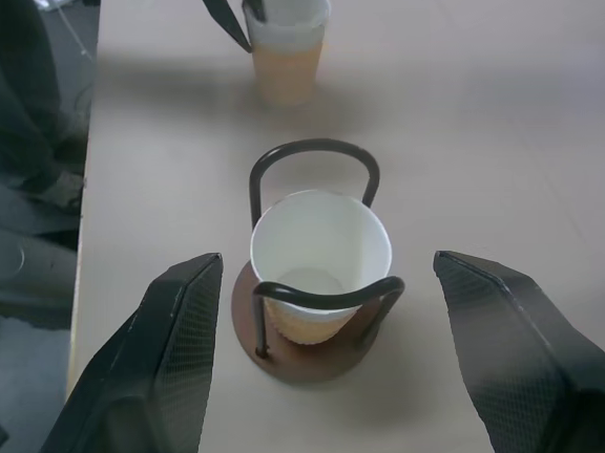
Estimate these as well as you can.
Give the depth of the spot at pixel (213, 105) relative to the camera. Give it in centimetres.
about 38.9 cm
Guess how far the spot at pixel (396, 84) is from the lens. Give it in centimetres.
about 41.8 cm
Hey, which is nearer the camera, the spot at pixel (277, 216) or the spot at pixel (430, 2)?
the spot at pixel (277, 216)
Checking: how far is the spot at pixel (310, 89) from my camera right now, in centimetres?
about 39.0 cm
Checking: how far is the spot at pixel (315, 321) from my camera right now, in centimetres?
about 21.0 cm
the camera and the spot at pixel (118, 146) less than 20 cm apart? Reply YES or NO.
NO
